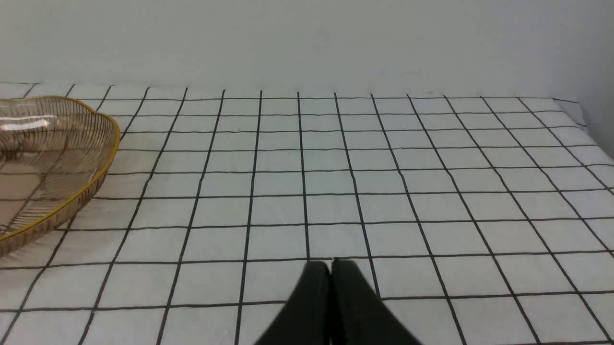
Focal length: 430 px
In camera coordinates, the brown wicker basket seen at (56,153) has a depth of 0.426 meters.
